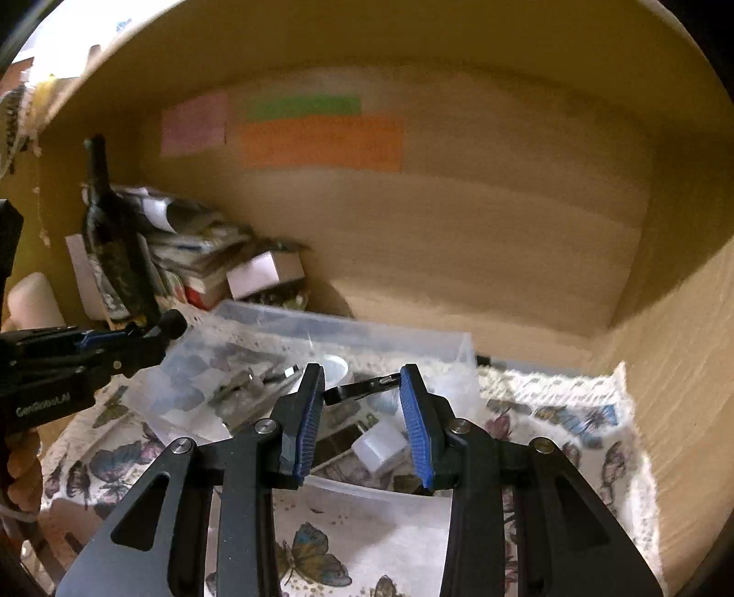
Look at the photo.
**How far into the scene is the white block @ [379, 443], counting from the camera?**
~7.5 in

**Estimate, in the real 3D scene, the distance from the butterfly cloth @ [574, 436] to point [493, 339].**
~6.7 in

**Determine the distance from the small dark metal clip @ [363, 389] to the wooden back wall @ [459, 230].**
~9.2 in

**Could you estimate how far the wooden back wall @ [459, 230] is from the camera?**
~11.5 in

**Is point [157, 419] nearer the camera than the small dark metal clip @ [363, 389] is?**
no

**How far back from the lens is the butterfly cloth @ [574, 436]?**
~8.2 in

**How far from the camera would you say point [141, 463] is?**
~6.7 in

